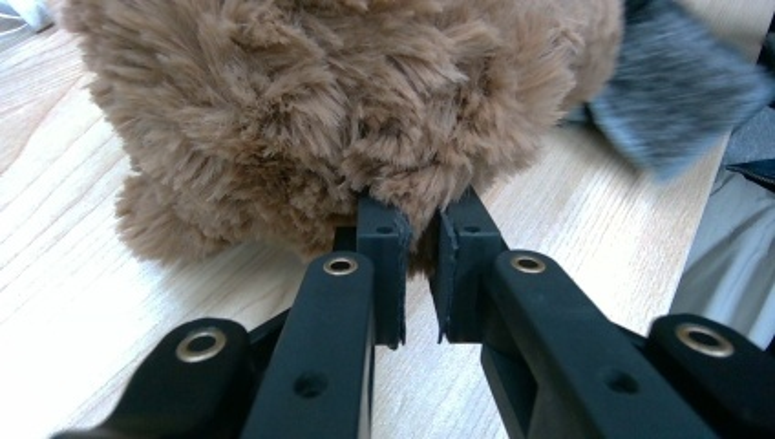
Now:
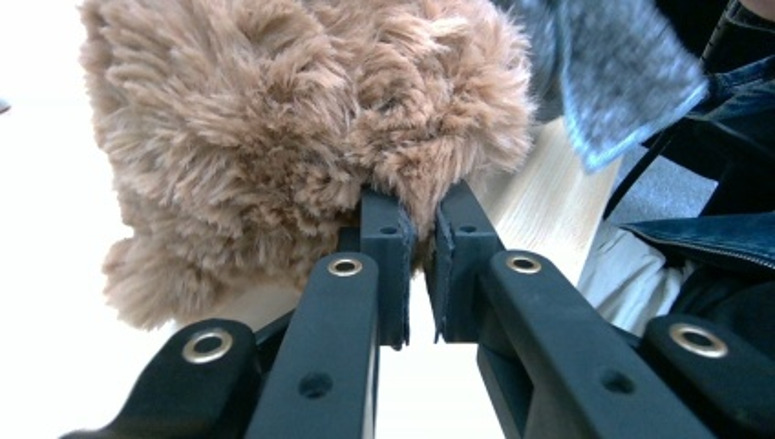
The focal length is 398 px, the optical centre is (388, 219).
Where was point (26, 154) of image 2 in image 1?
[74, 73]
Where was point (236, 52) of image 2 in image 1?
moved
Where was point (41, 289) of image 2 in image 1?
[97, 214]
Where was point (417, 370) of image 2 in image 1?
hidden
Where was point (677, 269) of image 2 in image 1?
out of view
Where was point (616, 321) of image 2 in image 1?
[731, 271]
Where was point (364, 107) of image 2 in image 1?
moved
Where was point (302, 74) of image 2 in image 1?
moved
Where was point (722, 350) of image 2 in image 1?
on the gripper
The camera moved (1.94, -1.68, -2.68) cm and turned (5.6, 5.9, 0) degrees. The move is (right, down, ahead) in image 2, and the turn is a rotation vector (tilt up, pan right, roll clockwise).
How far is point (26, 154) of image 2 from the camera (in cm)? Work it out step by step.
Match in image 1: (74, 73)
Lens distortion: small
Corrected for the turn = (74, 73) rotated by (-5.6, -5.9, 0) degrees = (13, 105)
Shift in y = 105 − 154 = -49 px
Pixels from centre = 105 − 219 = -114 px
Depth = (focal length × move down − pixels from centre × move ahead) ÷ shift = (398 × (-1.68) − (-114) × (-2.68)) ÷ (-49) = (-668.64 − 305.52) ÷ (-49) = -974.16 ÷ (-49) = 19.9 cm
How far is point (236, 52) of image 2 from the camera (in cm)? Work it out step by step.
Match in image 1: it moved, so can't triangulate
Estimated depth ≈ 8.8 cm
